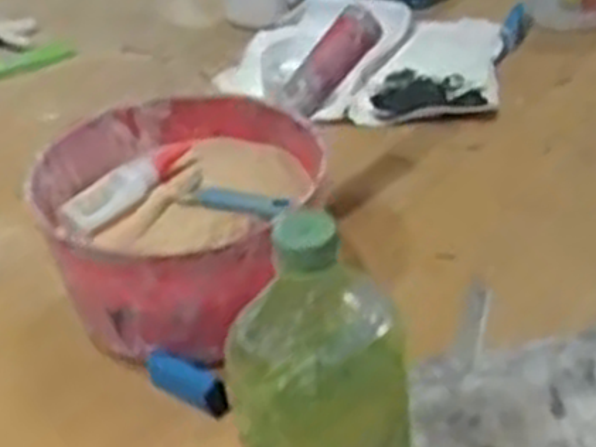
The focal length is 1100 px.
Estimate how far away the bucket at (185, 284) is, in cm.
77.2
